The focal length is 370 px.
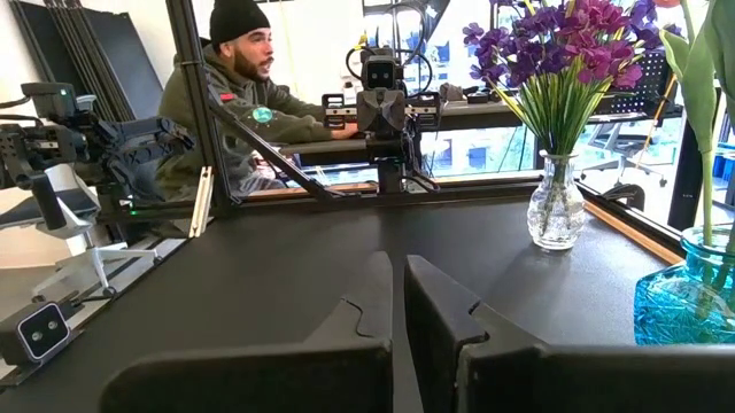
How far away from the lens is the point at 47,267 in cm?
270.9

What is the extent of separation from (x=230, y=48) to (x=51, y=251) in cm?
262.5

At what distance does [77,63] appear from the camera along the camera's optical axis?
2.453 metres

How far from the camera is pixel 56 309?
389 mm

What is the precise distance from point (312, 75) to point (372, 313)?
332.8 cm

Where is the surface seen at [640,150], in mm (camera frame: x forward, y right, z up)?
(3233, 2315, 500)

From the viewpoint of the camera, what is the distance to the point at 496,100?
4.041ft

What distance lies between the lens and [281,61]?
3115 millimetres

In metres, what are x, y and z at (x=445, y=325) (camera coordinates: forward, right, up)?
(0.064, 0.012, -0.020)

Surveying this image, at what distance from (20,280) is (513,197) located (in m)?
3.309

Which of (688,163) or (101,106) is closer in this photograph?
(688,163)

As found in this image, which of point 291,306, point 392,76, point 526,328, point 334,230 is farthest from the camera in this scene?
point 334,230

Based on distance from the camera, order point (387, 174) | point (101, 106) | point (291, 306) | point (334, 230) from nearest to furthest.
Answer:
1. point (291, 306)
2. point (334, 230)
3. point (387, 174)
4. point (101, 106)

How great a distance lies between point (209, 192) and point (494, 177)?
2.005 feet

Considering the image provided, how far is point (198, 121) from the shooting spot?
2.405ft

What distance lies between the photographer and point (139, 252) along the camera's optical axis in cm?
60.2

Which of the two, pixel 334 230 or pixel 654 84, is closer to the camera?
pixel 334 230

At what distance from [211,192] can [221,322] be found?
41.6 cm

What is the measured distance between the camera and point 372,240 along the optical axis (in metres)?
0.604

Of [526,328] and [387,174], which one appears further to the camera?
[387,174]

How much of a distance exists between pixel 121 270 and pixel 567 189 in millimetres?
666

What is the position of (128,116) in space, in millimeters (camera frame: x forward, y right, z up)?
(2665, -1787, 661)

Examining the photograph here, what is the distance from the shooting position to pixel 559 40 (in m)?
0.406
